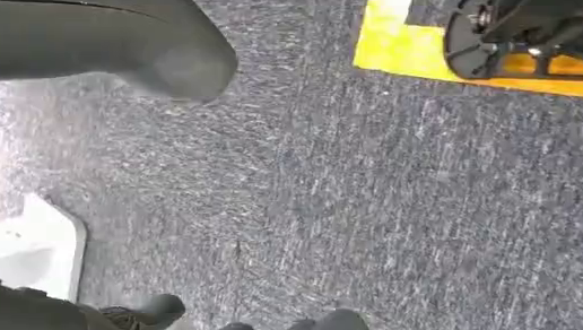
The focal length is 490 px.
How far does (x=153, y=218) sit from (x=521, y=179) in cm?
63.6

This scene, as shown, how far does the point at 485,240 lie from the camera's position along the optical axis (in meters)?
0.57

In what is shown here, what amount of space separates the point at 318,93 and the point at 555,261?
36.1 cm

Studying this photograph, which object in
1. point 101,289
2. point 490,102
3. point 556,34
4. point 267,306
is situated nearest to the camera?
point 556,34

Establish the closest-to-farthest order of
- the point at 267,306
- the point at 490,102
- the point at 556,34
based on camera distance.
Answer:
the point at 556,34, the point at 490,102, the point at 267,306

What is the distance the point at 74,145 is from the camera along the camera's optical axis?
1096 mm

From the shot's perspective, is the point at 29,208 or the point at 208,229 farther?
the point at 29,208

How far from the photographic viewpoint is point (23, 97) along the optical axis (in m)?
1.25

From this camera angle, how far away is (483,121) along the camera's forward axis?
58.4 centimetres

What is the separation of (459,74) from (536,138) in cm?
10.9

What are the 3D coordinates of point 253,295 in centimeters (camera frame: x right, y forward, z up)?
(-6.2, 76.9, -21.0)

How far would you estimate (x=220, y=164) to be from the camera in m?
0.82

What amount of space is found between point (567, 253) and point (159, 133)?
0.68 m

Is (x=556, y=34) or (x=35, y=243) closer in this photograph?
(x=556, y=34)

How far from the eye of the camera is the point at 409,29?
642 mm

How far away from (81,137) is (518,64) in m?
0.89

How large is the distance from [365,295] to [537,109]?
0.30 meters

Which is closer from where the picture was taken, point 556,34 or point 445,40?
point 556,34

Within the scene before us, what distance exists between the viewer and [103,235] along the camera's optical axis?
101.7cm

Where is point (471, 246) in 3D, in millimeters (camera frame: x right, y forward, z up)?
(206, 583, -96)

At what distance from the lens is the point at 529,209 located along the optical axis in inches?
21.71

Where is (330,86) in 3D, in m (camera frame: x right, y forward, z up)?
(0.051, 0.703, 0.108)

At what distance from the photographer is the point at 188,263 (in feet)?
2.82
